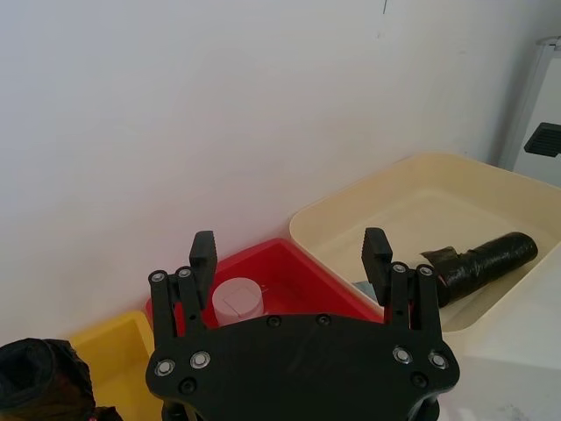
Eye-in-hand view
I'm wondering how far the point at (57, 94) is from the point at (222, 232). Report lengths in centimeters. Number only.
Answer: 21.6
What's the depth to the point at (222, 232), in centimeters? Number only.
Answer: 40.8
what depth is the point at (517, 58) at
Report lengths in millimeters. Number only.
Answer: 724
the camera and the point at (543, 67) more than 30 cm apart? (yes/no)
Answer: yes
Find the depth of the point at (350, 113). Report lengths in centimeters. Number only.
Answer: 46.9
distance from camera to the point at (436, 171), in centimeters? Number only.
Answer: 63.5
